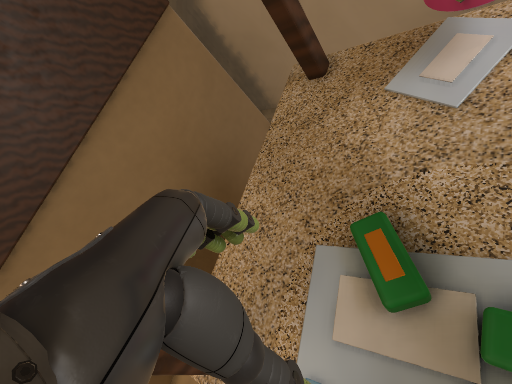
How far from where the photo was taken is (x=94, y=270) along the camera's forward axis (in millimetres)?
75

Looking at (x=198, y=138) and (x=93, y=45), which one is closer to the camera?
(x=93, y=45)

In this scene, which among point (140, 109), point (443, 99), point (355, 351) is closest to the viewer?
point (355, 351)

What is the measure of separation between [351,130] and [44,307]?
0.551m

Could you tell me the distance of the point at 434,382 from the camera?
0.995 feet

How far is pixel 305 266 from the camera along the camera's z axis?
463 millimetres

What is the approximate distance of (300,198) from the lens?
53.4cm

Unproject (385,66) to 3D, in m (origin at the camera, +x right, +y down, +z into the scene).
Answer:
(0.267, -0.259, 0.563)

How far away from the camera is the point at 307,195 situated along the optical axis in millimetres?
528

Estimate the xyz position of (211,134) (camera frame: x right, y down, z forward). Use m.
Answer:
(-0.246, -0.319, 1.513)

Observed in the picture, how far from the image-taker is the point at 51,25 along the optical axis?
93.2 centimetres

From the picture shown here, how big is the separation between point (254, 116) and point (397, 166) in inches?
55.68

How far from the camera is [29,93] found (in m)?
0.898

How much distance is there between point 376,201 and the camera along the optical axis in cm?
44.3

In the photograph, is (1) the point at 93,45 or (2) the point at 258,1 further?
(2) the point at 258,1

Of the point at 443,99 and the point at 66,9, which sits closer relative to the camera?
the point at 443,99

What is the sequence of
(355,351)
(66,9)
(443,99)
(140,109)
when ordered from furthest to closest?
(140,109)
(66,9)
(443,99)
(355,351)

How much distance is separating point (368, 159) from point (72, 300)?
494mm

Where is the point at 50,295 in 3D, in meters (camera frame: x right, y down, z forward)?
(-0.050, 0.025, 0.067)

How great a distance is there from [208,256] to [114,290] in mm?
1528

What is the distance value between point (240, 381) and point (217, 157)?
4.881 ft

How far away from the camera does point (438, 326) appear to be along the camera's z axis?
0.319m

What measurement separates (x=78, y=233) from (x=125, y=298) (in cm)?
118.3
